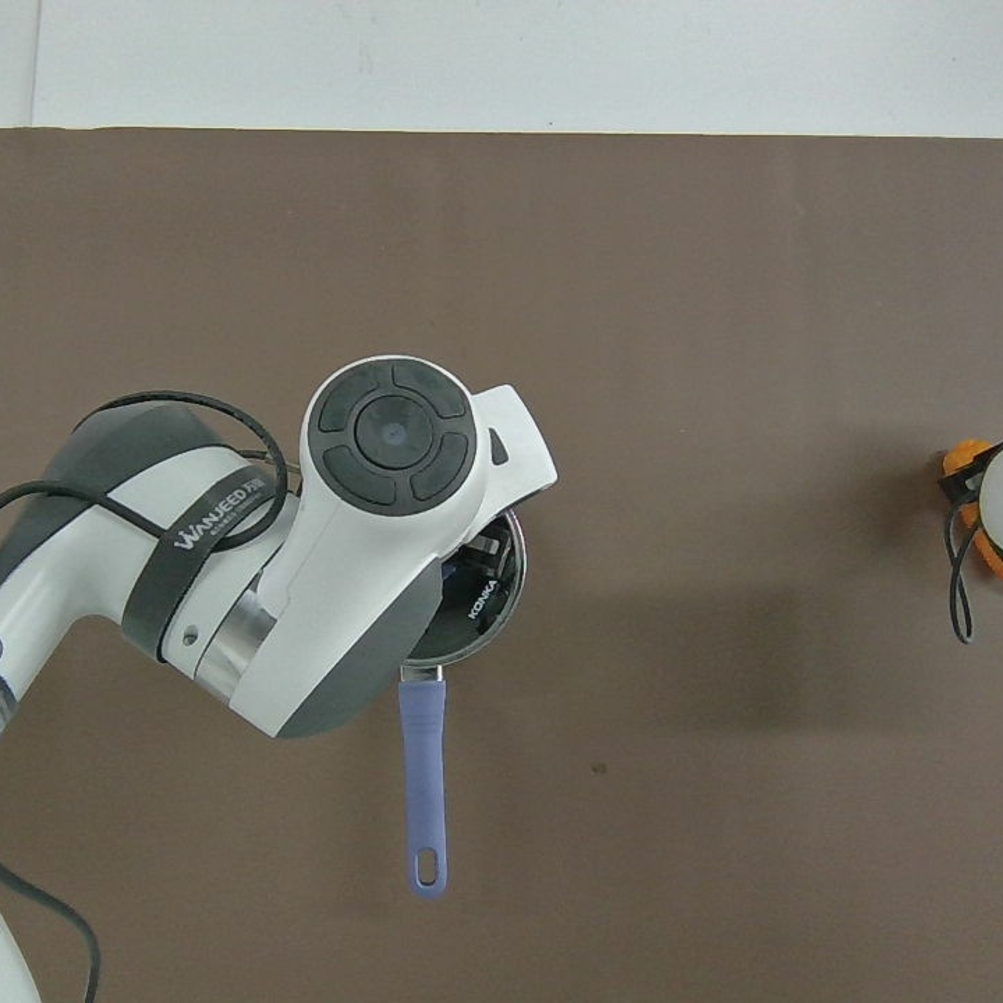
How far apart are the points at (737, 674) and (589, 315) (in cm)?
35.9
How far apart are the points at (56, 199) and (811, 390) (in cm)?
74.4
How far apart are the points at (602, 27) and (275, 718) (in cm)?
81.8
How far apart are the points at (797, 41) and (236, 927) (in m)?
0.998
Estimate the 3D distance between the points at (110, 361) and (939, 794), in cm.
85.1
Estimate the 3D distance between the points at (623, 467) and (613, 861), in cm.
35.3
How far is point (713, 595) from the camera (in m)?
0.871
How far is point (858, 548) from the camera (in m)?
0.882
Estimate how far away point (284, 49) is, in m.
0.943
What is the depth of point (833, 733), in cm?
85.4
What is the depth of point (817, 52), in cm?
95.0
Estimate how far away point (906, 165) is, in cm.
92.9
